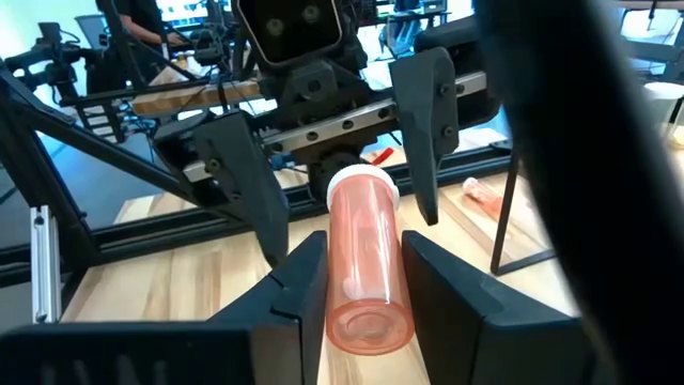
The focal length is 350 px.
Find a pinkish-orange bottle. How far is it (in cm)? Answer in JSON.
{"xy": [369, 319], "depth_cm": 8.1}
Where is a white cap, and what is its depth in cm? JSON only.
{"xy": [355, 170], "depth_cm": 12.2}
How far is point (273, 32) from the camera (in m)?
0.166
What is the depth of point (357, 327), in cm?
8.3
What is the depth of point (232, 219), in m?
0.512
